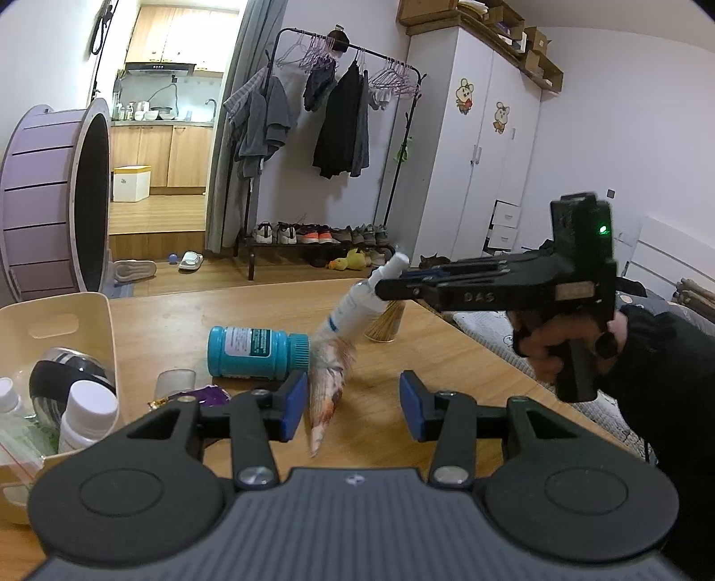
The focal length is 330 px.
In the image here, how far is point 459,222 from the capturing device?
91.48 inches

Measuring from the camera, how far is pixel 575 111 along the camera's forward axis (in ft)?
6.63

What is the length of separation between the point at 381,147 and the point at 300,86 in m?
0.76

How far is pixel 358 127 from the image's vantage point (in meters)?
1.67

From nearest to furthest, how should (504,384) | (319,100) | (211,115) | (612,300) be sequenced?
(612,300) → (504,384) → (319,100) → (211,115)

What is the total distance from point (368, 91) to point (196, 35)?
249.2cm

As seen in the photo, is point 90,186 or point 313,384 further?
point 90,186

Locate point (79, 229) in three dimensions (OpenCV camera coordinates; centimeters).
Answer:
(-132.5, -34.6, 118.0)

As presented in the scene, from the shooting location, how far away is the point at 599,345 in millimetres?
210

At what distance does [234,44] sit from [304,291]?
192.6 centimetres

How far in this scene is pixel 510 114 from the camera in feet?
6.98

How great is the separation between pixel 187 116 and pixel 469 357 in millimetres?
3937

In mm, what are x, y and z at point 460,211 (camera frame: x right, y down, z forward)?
(785, -651, 2285)

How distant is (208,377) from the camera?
0.29m

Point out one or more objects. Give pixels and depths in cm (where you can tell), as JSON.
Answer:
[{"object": "patterned paper cone", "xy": [329, 389], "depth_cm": 28.0}, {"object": "small clear cup", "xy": [175, 382]}, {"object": "cream bin", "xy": [96, 313], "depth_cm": 24.1}, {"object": "teal jar", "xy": [257, 352], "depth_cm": 28.0}]

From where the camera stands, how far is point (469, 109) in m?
1.93

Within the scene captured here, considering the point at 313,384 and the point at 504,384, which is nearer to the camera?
the point at 313,384

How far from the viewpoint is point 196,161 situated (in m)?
2.92
